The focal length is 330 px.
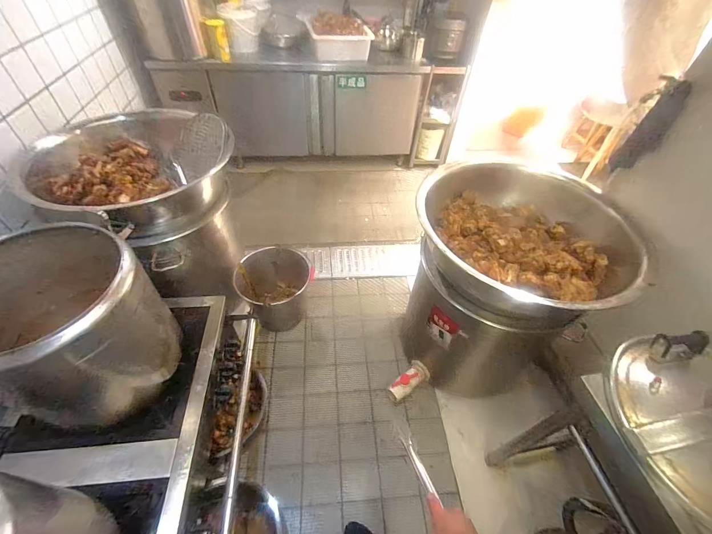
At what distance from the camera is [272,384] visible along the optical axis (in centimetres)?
151.4

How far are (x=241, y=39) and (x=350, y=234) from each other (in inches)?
59.78

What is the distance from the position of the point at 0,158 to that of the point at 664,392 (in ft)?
6.765

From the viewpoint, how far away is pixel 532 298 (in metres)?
0.891

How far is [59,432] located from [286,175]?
2.090 m

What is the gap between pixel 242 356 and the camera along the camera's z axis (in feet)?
4.247

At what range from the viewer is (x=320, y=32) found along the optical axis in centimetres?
226.4

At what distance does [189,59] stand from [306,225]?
4.281ft

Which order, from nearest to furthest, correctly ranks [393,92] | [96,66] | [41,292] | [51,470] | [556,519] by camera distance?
[51,470], [41,292], [556,519], [96,66], [393,92]

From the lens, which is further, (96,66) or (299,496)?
(96,66)

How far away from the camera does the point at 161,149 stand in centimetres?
143.6

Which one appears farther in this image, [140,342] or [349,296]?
[349,296]

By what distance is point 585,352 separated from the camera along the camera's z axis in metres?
1.418

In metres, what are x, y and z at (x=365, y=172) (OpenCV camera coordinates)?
(0.084, -0.798, 2.749)

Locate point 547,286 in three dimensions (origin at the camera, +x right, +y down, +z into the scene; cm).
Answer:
(58.3, 5.8, 98.9)

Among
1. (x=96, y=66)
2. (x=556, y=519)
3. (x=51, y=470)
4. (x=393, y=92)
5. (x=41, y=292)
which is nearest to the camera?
(x=51, y=470)

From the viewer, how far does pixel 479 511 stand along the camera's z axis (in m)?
1.268

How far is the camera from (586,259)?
1120 mm

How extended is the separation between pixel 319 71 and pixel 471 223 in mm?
1722

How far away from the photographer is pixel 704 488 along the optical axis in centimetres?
60.6

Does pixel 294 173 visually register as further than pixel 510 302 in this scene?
Yes

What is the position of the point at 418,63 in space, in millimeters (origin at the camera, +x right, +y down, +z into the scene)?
(460, -1498, 2397)

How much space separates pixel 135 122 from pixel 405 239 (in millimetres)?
1633
